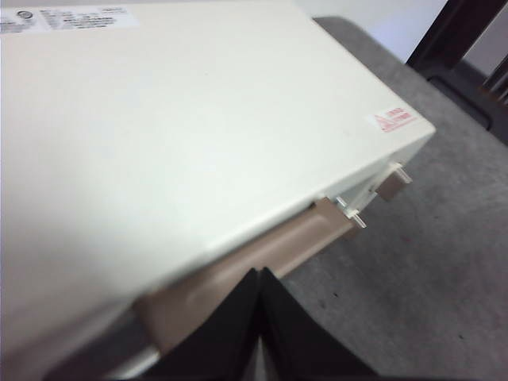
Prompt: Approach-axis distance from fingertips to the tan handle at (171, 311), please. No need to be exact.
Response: 1 inch.

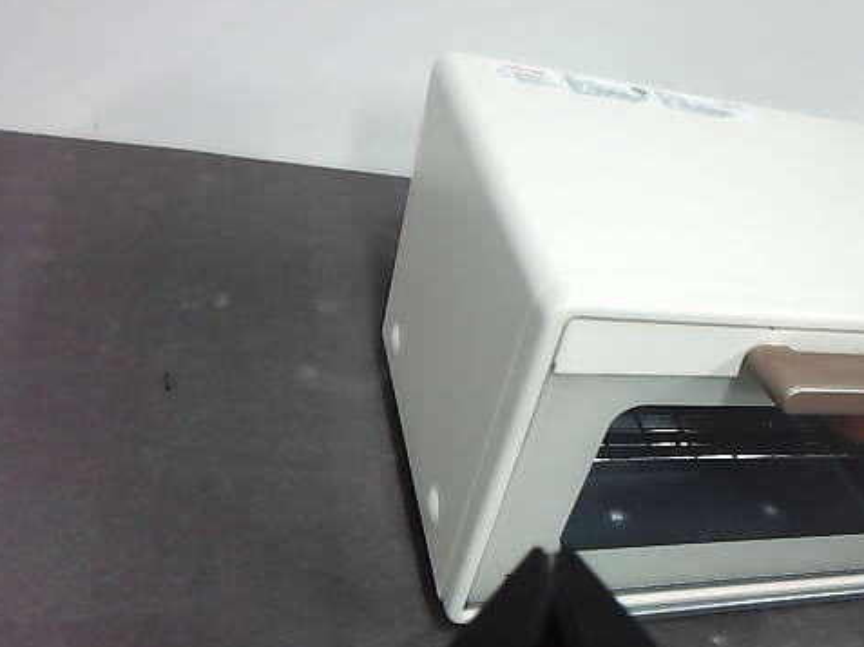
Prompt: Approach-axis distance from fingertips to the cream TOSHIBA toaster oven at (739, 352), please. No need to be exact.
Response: 7 inches.

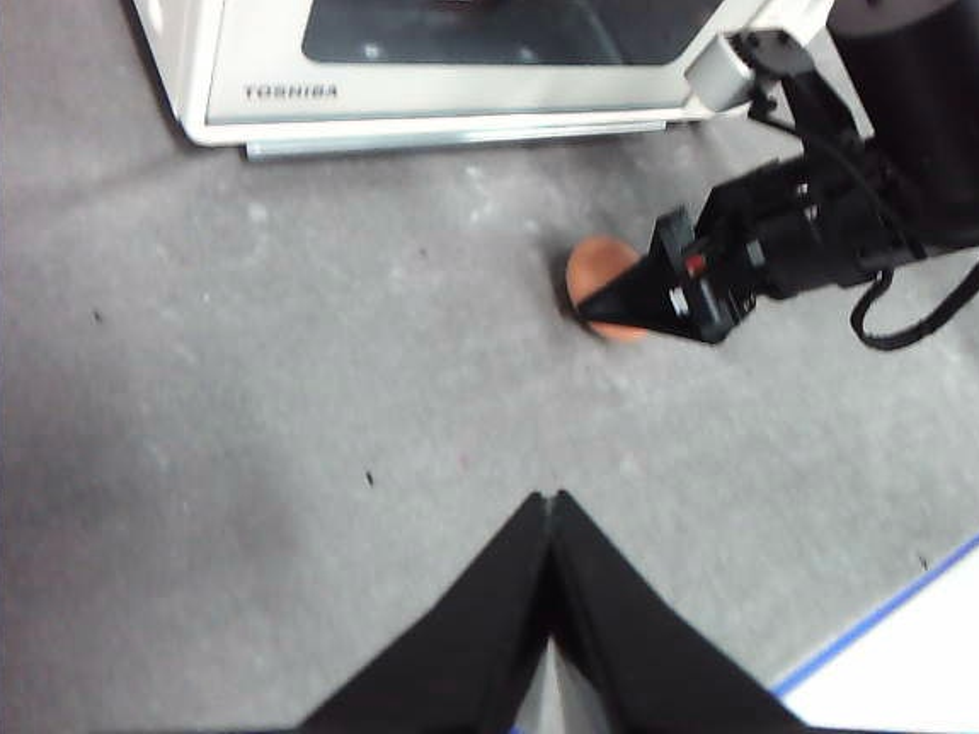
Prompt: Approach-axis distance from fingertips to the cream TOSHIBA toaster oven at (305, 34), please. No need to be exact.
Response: 9 inches.

